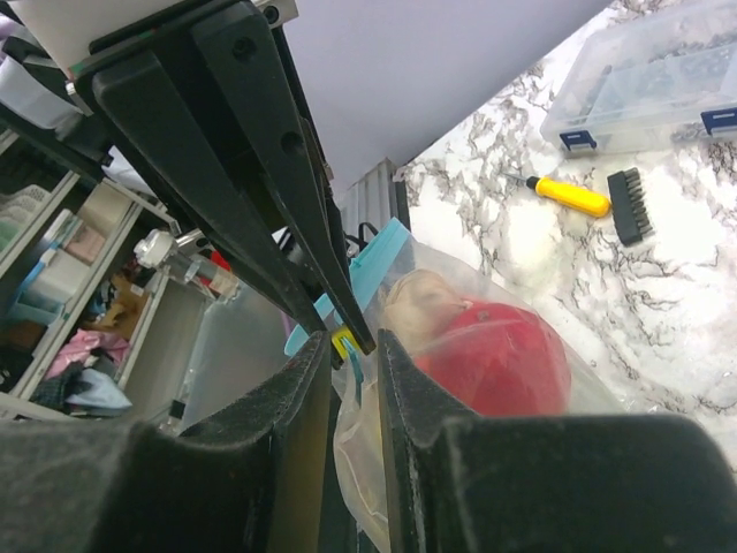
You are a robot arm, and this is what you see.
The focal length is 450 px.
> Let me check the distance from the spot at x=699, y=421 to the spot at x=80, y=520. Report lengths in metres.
Looks like 0.330 m.
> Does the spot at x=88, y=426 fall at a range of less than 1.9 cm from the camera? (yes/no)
no
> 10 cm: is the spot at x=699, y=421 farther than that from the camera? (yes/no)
yes
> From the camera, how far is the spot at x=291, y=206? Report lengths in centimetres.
Roughly 15.9 cm.
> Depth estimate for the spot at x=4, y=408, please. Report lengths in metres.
That's 1.629 m.
